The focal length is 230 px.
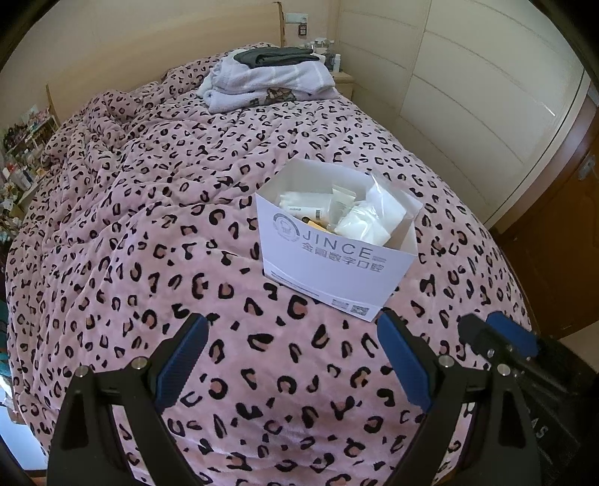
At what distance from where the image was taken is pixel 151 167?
1.705 feet

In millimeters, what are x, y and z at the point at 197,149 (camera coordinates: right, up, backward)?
(-280, 296, -586)

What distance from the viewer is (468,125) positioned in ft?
2.38

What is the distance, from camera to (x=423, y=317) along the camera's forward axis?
36.3cm

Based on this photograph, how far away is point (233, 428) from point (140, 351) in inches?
8.11

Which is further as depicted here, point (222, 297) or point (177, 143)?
point (177, 143)

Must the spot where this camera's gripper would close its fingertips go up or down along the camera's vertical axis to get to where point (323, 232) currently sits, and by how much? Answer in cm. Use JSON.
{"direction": "up", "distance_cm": 5.3}

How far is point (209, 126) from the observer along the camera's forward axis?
2.145 feet

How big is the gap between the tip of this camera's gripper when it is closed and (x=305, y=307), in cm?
23.9

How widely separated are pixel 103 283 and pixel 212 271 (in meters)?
0.26

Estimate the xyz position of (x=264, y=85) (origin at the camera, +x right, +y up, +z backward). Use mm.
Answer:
(-104, 591, -665)

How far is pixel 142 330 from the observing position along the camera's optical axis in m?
0.33

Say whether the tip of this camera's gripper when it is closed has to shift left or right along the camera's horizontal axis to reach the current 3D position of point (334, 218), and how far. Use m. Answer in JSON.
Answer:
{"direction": "right", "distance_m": 0.053}

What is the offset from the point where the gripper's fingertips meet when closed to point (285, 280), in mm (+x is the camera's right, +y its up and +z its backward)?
(-11, -13, -234)

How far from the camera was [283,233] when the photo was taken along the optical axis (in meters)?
0.28

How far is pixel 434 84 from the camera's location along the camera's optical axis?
2.529ft

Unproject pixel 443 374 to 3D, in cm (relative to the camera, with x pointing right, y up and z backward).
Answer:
(5.5, -4.5, -6.2)

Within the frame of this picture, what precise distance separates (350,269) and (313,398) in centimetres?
21.2

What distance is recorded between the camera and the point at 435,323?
361 mm

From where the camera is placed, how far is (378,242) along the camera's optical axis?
11.15 inches

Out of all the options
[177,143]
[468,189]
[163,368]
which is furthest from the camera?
[468,189]

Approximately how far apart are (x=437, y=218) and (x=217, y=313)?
51.6 centimetres

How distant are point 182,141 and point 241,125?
0.20m

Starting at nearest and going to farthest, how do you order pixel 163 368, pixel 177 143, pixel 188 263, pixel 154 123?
pixel 163 368 < pixel 188 263 < pixel 177 143 < pixel 154 123

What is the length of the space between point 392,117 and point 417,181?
37.13 inches

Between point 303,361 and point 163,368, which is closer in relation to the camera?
point 163,368

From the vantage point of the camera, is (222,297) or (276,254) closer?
(276,254)
